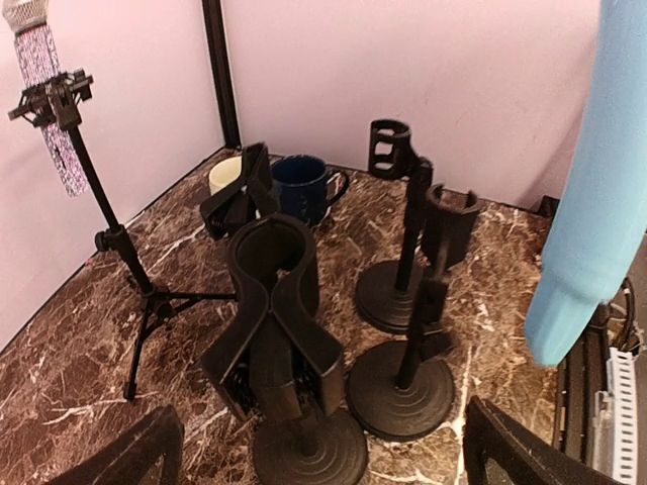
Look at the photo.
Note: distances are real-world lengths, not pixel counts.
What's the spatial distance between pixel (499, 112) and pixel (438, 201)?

46.3 centimeters

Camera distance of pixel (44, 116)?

24.9 centimeters

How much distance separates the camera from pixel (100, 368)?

35.9 centimeters

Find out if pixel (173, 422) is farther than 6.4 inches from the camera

no

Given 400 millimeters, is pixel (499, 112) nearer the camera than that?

no

